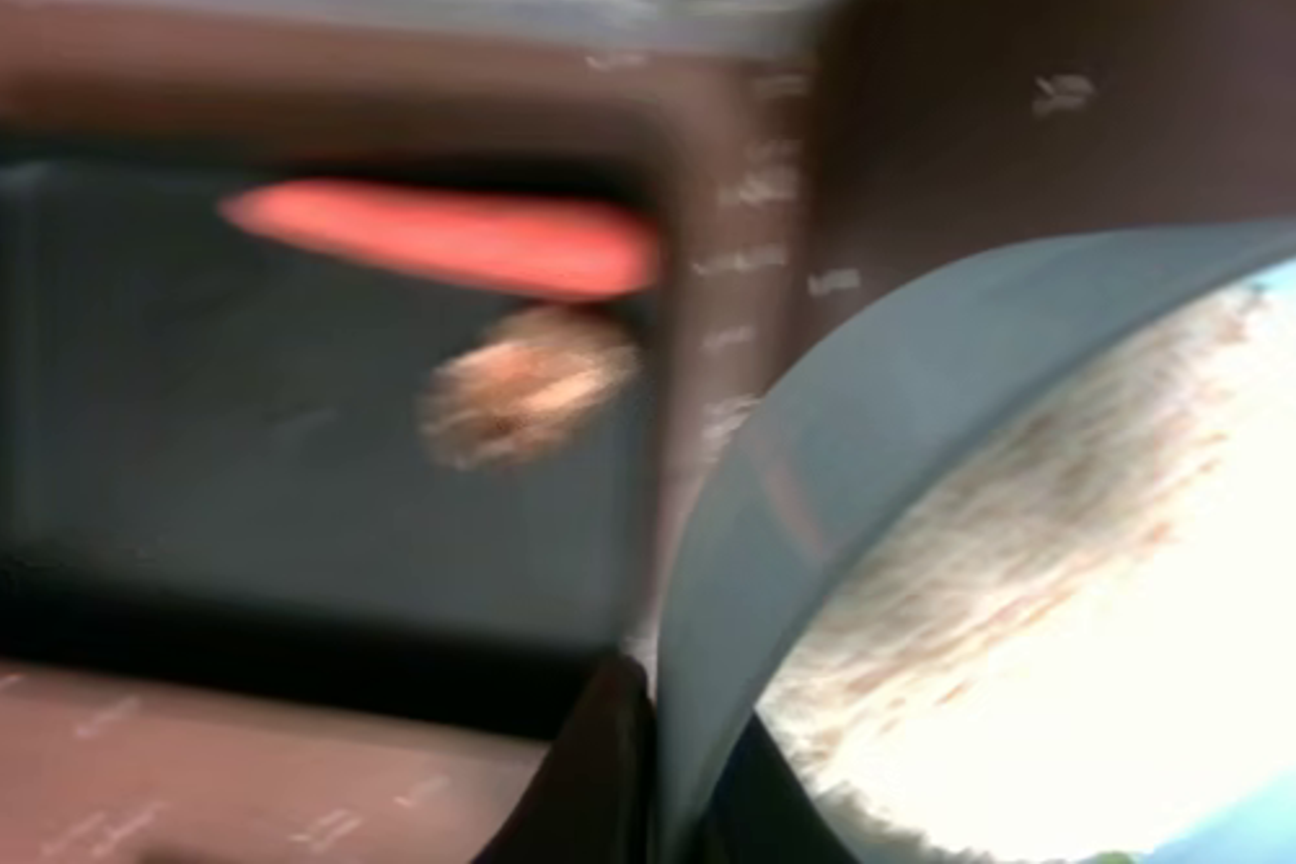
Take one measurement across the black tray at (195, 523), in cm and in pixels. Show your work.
Actual size ~ 17.1 cm
Edges: (217, 684), (286, 247)
Size in the image = sqrt((286 - 217)**2 + (684 - 247)**2) = 442 px
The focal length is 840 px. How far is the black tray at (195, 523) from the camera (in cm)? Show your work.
Depth = focal length * actual size / size in the image = 840 * 17.1 / 442 = 32.5 cm
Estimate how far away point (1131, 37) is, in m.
0.253
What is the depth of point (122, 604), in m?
0.325
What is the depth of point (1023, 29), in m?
0.257
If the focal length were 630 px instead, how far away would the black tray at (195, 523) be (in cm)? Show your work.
Depth = focal length * actual size / size in the image = 630 * 17.1 / 442 = 24.4 cm
